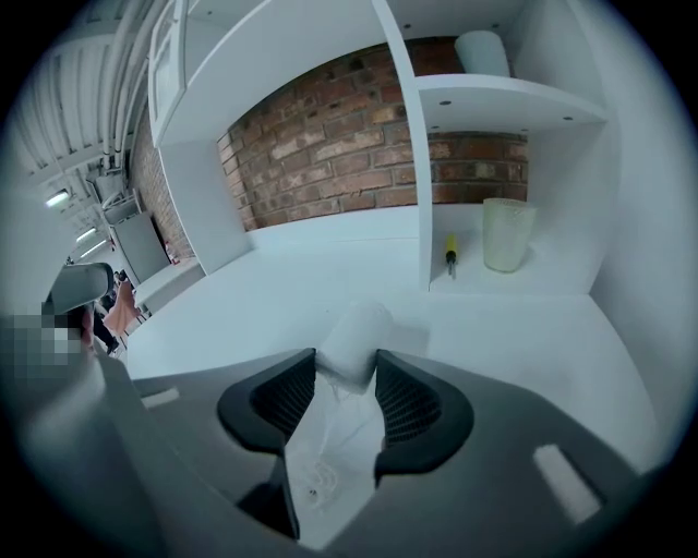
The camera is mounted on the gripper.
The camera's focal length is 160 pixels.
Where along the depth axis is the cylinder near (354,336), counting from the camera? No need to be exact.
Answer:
Estimated at 10 centimetres.
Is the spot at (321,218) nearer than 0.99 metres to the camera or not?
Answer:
Yes.
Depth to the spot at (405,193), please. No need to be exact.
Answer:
That's 44 centimetres.
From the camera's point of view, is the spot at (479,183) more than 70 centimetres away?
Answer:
No.
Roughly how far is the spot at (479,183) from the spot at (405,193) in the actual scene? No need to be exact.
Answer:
They're about 21 centimetres apart.
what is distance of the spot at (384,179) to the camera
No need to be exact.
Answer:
That's 44 centimetres.
